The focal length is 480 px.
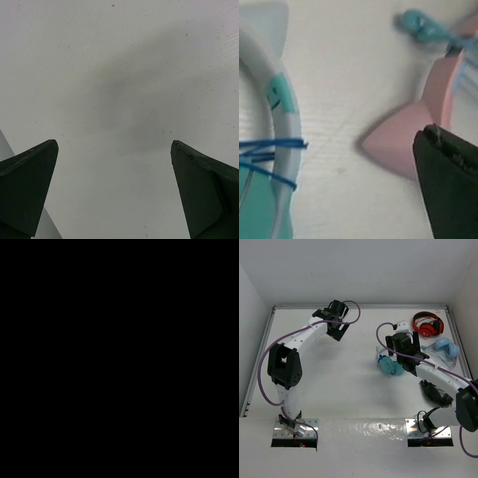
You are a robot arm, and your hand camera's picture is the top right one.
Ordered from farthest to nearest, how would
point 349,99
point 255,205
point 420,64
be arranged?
1. point 420,64
2. point 349,99
3. point 255,205

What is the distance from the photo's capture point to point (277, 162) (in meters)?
0.277

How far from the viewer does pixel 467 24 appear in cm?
33.7

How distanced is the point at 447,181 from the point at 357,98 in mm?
193

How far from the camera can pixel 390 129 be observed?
311 millimetres

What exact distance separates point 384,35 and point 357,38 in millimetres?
21

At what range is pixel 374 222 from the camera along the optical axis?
318 millimetres

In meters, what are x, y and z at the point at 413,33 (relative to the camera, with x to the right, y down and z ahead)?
(0.038, -0.061, 0.342)

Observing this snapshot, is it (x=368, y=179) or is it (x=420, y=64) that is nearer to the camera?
(x=368, y=179)

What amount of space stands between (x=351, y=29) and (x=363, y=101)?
0.049 metres

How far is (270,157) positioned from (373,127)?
0.075 meters

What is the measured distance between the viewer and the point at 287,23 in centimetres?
30.1

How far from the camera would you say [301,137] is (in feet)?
0.927

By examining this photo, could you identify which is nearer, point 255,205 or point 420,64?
point 255,205

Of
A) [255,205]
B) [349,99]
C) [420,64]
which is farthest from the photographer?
[420,64]

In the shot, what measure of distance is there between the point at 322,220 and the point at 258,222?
0.091 m

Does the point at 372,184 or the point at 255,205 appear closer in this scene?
the point at 255,205

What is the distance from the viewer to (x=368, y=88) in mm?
323

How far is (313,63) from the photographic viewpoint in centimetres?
30.7

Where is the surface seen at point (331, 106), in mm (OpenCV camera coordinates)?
(-18, -8, 310)

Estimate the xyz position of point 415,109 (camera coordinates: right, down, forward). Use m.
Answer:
(0.036, -0.007, 0.317)

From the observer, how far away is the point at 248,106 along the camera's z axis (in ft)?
0.938

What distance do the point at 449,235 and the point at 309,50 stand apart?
0.199 m
